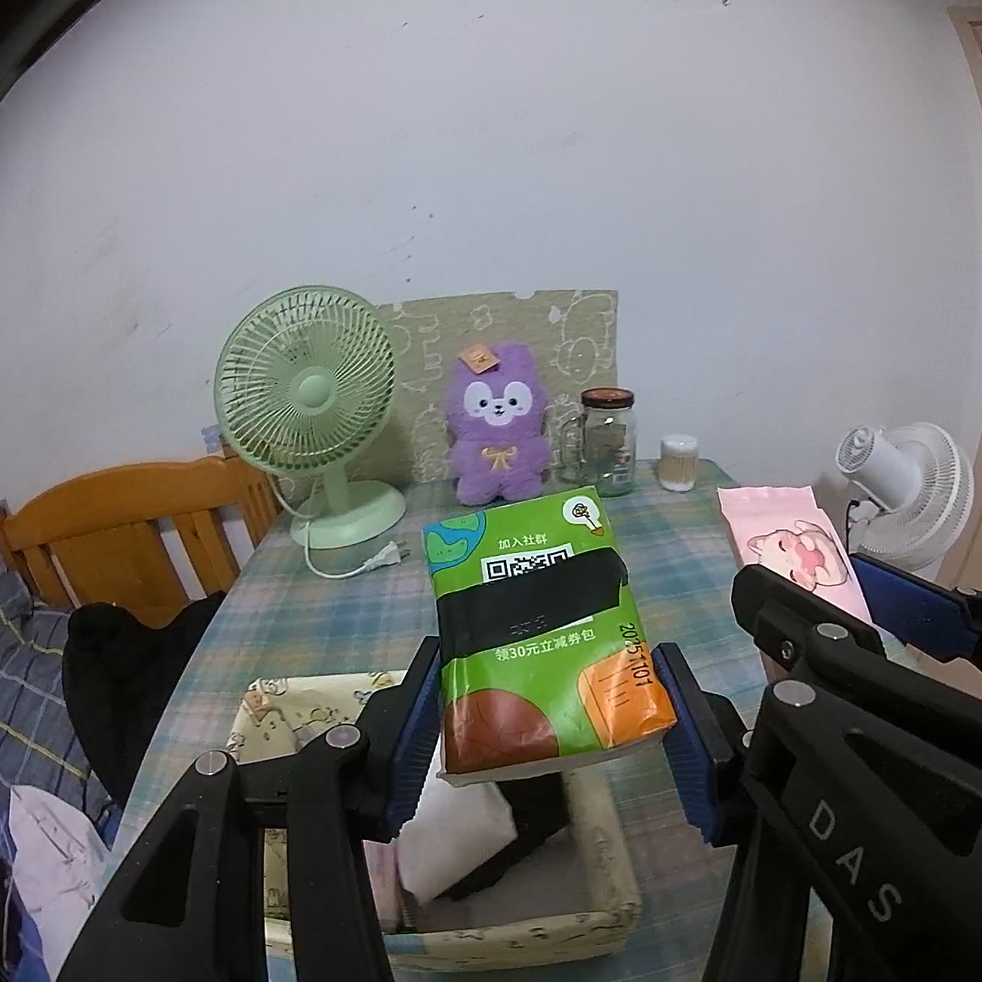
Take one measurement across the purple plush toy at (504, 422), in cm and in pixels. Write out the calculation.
Actual size ≈ 12.6 cm
Opposite edges: (450, 426), (542, 420)
Apparent size = sqrt((542 - 450)^2 + (426 - 420)^2) = 92 px
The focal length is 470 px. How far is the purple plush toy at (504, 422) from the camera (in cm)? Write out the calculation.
Distance = focal length * actual size / apparent size = 470 * 12.6 / 92 = 64.4 cm
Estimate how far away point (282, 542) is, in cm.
56.6
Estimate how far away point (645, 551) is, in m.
0.52
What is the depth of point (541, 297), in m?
0.61
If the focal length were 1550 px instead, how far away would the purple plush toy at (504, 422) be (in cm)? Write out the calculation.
Distance = focal length * actual size / apparent size = 1550 * 12.6 / 92 = 212.3 cm
